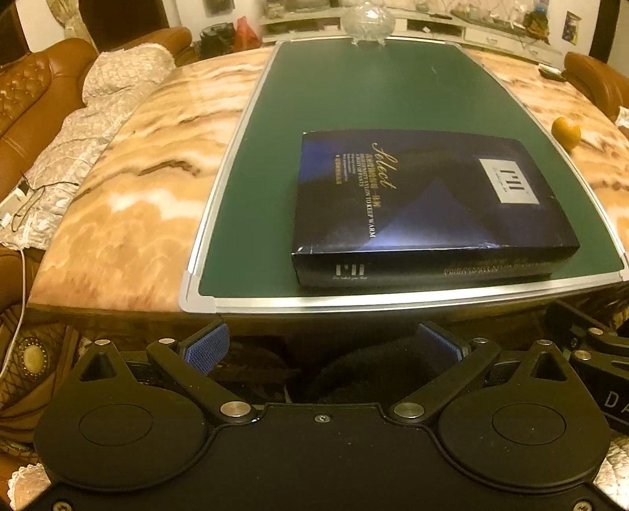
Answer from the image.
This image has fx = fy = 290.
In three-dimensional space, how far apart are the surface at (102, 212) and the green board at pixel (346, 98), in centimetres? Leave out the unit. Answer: 46.0
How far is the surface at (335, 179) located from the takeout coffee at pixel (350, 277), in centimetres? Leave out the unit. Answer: No takeout coffee visible
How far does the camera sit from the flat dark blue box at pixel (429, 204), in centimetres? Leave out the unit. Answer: 23.8
